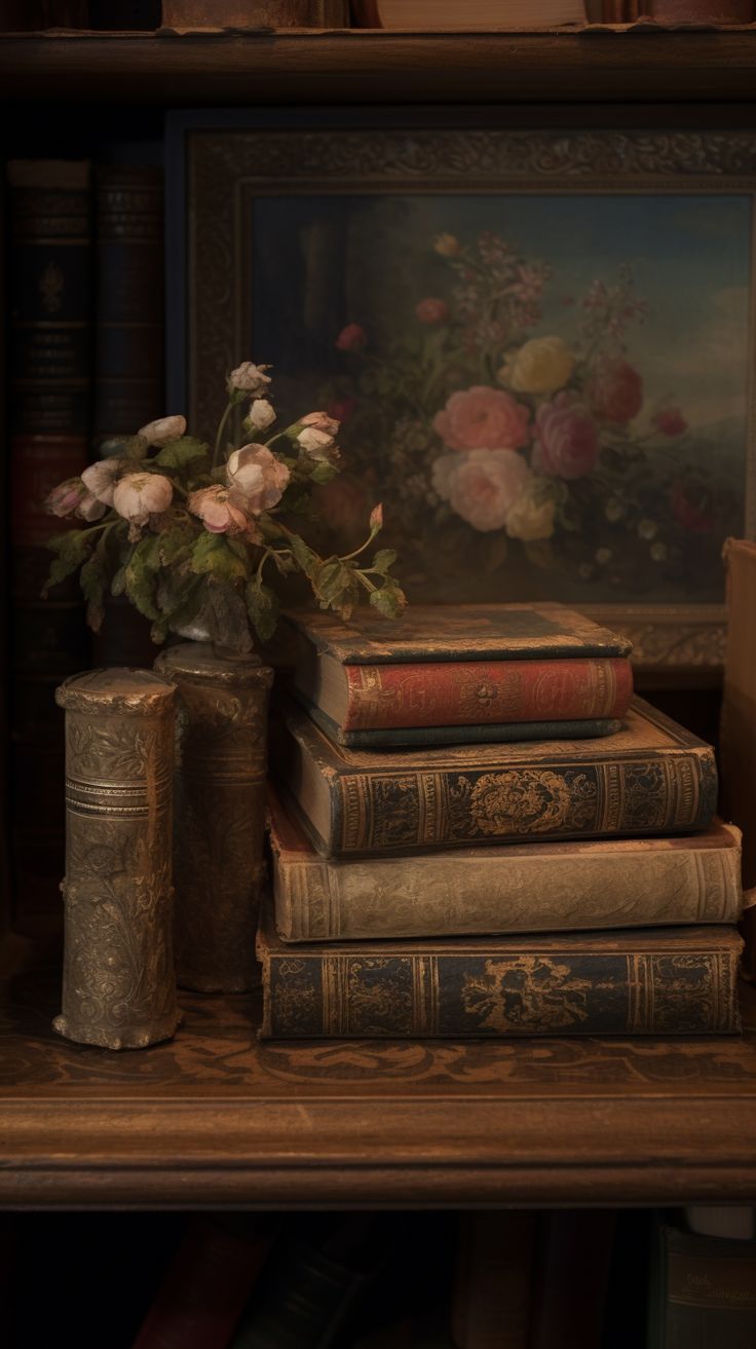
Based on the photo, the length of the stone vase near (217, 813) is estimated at 0.179 m.
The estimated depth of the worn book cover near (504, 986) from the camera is 1.177 m.
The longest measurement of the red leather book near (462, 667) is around 0.172 m.
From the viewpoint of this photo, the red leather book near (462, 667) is 1.183 m away.
